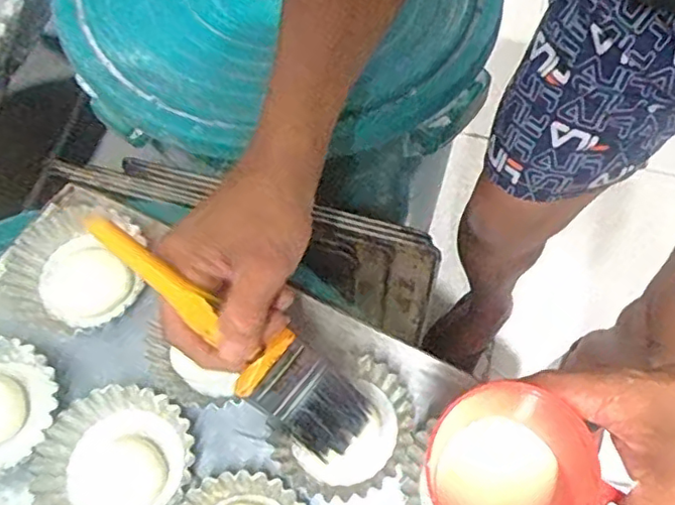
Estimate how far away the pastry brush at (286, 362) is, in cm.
35.1
